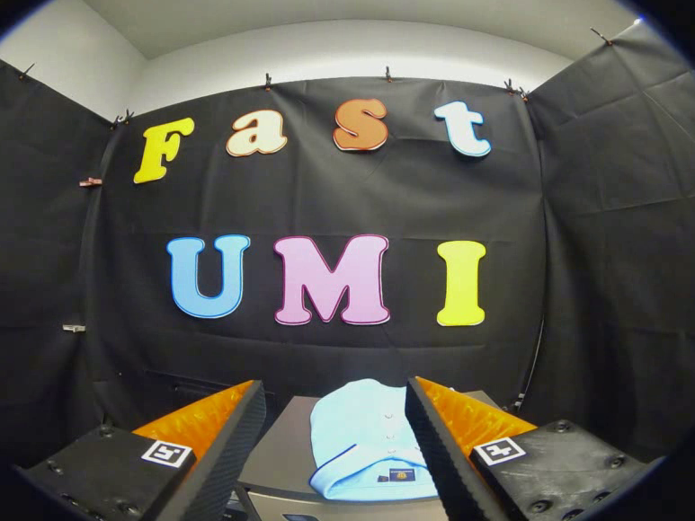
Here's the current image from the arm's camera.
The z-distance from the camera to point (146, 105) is 111 cm.
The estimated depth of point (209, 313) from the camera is 90 cm.
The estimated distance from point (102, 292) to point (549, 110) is 207 cm.
